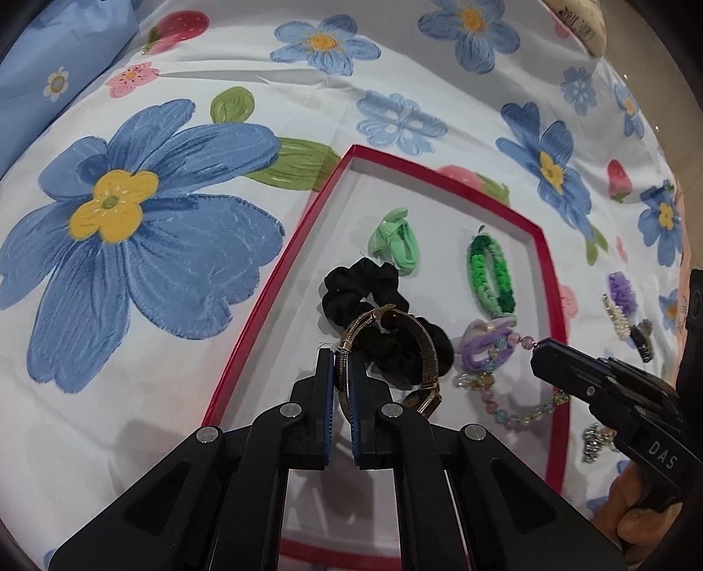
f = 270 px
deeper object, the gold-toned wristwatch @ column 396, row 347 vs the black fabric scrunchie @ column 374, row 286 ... the black fabric scrunchie
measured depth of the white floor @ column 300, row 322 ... 0.153 meters
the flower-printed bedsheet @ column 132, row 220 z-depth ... 0.148 meters
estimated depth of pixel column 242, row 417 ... 0.120 meters
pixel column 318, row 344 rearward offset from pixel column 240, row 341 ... 0.031 meters
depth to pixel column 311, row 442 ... 0.068 meters
